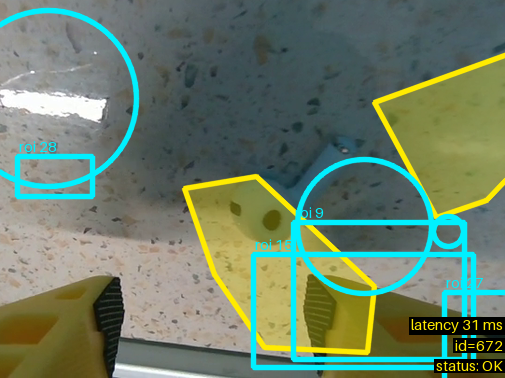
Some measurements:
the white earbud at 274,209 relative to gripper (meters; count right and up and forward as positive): [+0.015, +0.022, +0.006]
